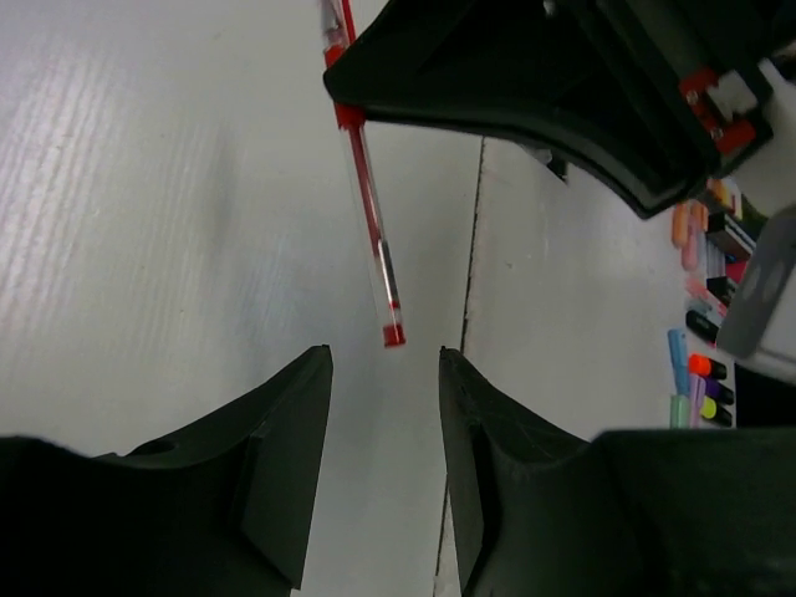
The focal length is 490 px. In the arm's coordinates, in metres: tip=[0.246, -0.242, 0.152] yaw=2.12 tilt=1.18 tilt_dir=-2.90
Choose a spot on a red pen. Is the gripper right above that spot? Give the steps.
Red pen: at (379, 254)
Where the gripper would land: (226, 379)
Error right in the image ≈ 0.011 m
Error up in the image ≈ 0.040 m
Image right, in the arm's axes = (cos(yaw), sin(yaw)) = (cos(2.12), sin(2.12)) = (-0.522, 0.853)
Image up, in the arm's axes = (-sin(yaw), cos(yaw)) = (-0.853, -0.522)
Move = error right · image right + error up · image up = 0.011 · (-0.522, 0.853) + 0.040 · (-0.853, -0.522) = (-0.040, -0.011) m
New position = tip + move = (0.246, -0.242) + (-0.040, -0.011) = (0.206, -0.253) m
Distance to move = √((-0.040)² + (-0.011)²) = 0.041 m
Lined up (within 0.02 m)? 0.041 ≥ 0.02, so no
